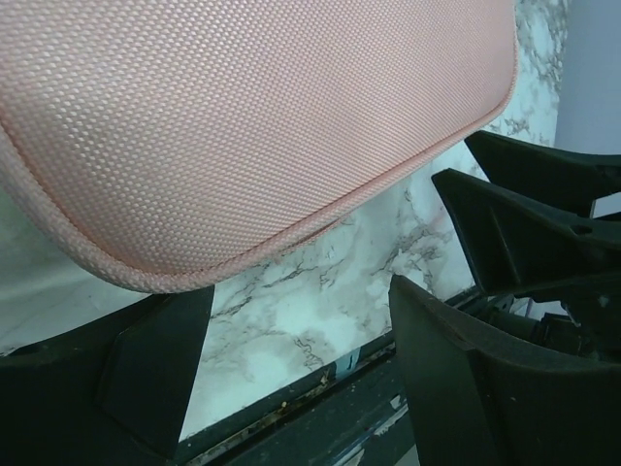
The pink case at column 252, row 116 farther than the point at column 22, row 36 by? Around 0.027 m
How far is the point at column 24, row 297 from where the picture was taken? Around 0.148 m
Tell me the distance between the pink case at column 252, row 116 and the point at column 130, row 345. Around 0.065 m
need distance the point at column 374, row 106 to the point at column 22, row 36 Around 0.097 m
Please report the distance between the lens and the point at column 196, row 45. Around 0.094 m
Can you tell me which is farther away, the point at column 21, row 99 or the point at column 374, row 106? The point at column 374, row 106
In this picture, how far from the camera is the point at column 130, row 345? Around 0.085 m
